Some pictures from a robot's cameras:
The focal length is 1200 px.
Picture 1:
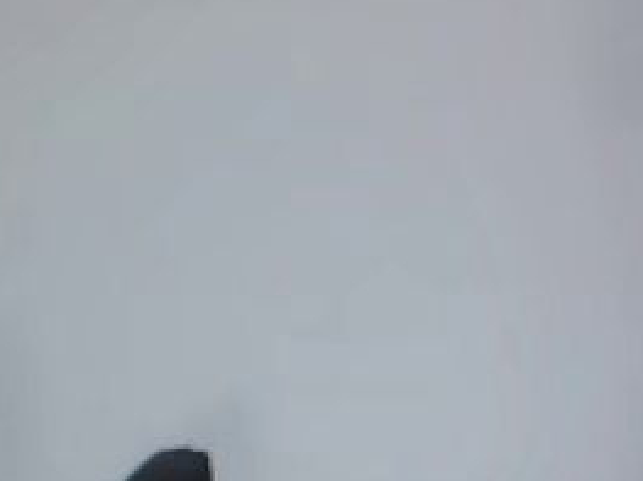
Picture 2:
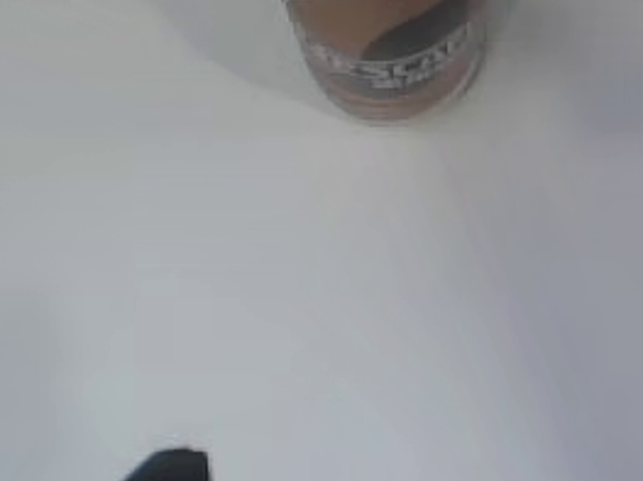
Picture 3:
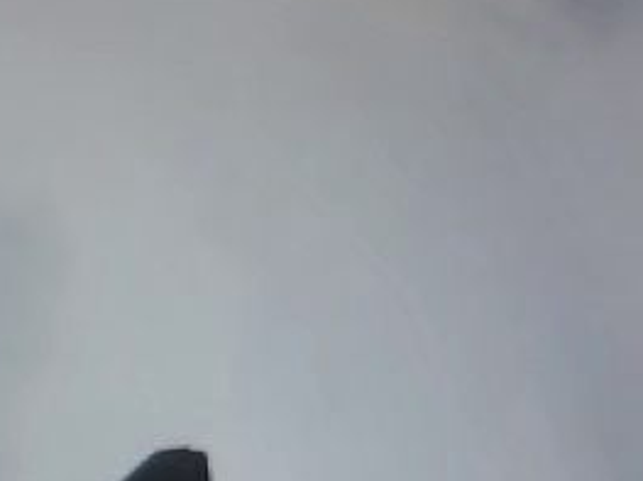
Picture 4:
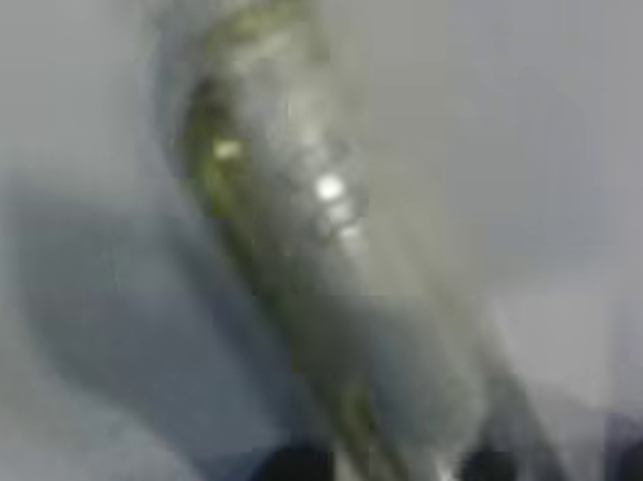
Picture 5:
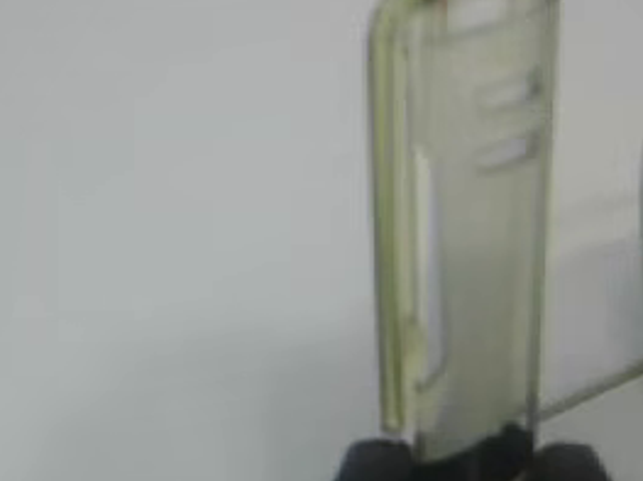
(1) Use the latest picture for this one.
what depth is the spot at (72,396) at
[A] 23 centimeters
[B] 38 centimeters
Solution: B
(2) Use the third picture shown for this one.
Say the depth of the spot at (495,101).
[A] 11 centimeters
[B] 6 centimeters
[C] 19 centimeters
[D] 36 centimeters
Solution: D
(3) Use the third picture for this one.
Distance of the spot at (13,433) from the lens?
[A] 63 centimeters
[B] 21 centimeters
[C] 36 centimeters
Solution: C
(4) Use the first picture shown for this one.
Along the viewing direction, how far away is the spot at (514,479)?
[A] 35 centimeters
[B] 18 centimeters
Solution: A
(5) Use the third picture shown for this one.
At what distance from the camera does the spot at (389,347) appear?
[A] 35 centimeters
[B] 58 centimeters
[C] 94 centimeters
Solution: A
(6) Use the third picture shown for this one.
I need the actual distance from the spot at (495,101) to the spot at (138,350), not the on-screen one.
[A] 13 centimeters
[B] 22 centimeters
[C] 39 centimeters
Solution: A
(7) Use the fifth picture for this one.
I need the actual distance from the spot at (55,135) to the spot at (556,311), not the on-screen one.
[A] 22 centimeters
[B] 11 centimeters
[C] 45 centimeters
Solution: A
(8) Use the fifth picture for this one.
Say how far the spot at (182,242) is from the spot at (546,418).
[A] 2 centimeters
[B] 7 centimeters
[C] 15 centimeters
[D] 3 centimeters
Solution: C
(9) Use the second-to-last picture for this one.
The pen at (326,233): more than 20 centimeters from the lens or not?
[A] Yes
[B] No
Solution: B
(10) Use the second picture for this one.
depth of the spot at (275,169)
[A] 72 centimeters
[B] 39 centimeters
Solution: B
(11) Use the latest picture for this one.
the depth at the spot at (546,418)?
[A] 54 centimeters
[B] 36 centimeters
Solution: B
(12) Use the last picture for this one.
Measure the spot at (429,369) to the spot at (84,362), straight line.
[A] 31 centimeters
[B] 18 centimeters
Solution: A
